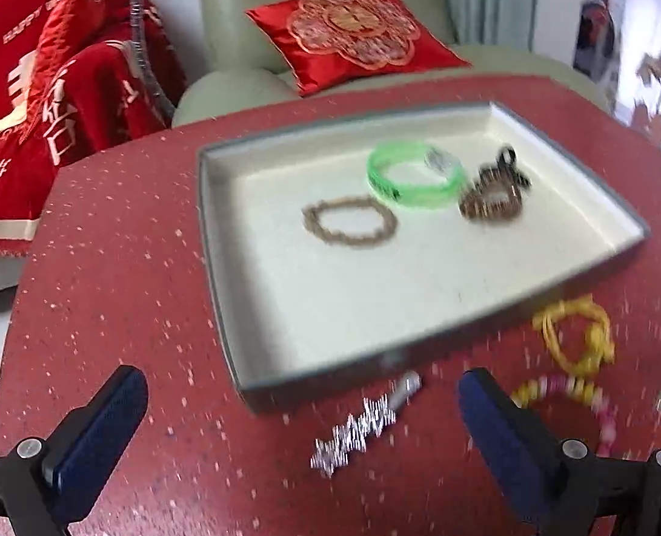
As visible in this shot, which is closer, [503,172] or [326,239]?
[326,239]

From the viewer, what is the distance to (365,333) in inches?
7.74

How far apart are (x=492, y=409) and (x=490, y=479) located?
0.086 m

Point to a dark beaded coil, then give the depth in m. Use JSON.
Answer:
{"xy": [492, 195], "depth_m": 0.260}

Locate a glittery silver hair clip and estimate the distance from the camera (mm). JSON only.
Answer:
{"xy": [362, 425], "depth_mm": 157}

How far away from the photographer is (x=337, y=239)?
0.244 metres

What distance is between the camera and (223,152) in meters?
0.284

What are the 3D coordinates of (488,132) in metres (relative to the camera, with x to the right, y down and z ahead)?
(0.167, -0.141, 0.350)

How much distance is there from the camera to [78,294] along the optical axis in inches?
8.82

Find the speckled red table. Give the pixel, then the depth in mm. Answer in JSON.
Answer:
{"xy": [152, 271], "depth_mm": 237}

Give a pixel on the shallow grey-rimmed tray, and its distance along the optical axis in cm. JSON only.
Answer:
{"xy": [231, 265], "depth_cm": 23.0}

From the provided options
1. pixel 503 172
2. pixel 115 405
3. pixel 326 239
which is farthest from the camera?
pixel 503 172

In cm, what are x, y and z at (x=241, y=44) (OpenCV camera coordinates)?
(-23.1, -60.6, 85.9)

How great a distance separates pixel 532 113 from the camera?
1.308 feet

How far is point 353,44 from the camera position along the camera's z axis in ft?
2.303

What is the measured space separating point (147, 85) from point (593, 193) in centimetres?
74.7

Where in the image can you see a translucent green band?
[414, 174]

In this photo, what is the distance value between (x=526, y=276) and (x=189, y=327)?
0.210 m

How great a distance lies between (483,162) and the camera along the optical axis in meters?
0.308

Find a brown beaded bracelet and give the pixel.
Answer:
(349, 222)

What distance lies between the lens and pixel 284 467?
15.1cm

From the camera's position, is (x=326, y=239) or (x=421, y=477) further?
(x=326, y=239)

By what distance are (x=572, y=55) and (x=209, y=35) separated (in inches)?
50.22
